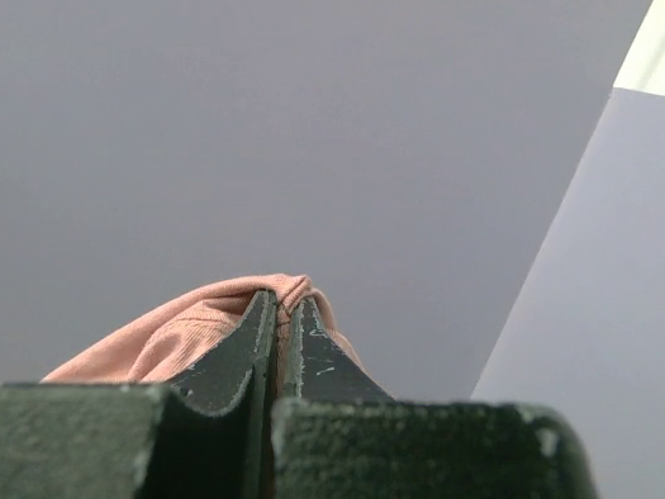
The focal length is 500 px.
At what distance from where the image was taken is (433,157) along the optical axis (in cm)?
76.2

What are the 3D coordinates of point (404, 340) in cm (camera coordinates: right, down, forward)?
(12.7, 16.1, 89.3)

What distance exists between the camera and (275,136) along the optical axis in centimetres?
65.7

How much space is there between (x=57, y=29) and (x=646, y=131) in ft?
2.686

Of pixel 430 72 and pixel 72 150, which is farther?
pixel 430 72

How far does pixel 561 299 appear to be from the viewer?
2.829ft

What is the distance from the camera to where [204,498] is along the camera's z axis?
52 millimetres

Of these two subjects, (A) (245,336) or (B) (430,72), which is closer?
(A) (245,336)

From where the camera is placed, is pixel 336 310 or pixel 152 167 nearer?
pixel 152 167

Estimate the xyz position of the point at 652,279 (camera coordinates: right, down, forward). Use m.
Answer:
(0.465, 0.043, 0.736)

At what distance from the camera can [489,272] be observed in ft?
2.967

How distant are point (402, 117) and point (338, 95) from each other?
0.104 metres

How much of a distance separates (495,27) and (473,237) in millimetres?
331

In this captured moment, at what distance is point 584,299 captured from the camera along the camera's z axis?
32.50 inches

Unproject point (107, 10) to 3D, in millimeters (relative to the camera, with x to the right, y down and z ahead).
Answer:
(-251, -266, 533)

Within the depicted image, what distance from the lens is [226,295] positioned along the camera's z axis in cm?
15.0

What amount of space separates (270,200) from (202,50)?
21.4 centimetres

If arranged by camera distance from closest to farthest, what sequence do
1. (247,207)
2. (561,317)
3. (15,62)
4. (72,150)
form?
1. (15,62)
2. (72,150)
3. (247,207)
4. (561,317)

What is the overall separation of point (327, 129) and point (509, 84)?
29.9 cm

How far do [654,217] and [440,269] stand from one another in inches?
12.66

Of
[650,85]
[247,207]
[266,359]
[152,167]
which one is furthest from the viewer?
[650,85]

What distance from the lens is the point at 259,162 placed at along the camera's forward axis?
0.663 metres

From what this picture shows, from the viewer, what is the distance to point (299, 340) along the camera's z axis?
102 millimetres
